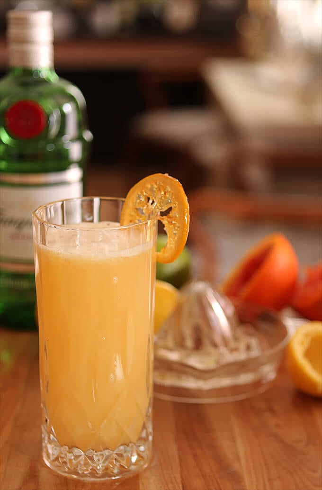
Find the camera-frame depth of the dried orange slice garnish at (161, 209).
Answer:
Looks like 55.2cm.
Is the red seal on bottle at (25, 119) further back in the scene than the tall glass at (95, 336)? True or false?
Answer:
True.
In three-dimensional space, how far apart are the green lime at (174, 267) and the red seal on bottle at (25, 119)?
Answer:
About 16.1cm, straight-line.
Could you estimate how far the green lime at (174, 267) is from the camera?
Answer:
It's 76.0cm away.
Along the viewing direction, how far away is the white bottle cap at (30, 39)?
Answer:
Estimated at 67.8cm.
